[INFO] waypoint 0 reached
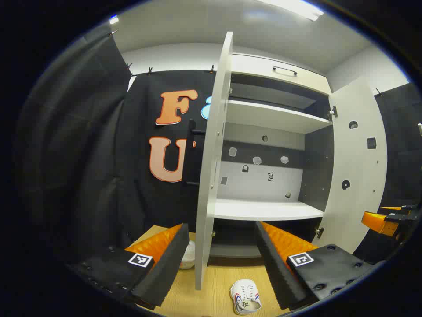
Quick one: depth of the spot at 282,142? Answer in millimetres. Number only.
692
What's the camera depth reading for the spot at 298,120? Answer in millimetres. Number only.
506
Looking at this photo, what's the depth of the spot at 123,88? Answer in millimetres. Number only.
835
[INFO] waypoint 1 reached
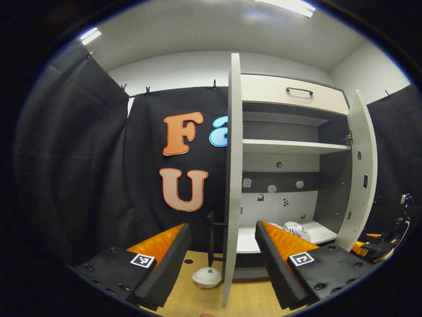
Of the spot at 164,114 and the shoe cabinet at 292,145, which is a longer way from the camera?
spot at 164,114
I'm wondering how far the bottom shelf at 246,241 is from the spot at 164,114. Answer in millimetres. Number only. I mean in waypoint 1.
967
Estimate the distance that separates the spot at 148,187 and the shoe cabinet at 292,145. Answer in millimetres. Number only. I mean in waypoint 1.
855
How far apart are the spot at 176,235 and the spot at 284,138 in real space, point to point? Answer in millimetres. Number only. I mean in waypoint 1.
732
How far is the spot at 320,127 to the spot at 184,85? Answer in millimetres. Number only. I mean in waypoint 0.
969
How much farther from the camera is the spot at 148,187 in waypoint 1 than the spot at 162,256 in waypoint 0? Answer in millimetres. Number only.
770
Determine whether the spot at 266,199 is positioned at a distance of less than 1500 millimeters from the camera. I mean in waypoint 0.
yes
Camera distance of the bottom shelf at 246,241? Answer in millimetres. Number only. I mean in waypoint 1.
472
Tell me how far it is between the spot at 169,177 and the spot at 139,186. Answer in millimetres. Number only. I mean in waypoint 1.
226
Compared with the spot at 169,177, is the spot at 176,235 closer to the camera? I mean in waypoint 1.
yes
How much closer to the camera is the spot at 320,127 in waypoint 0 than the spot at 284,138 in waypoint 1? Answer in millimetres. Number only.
165
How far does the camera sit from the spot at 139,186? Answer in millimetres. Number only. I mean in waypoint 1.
812
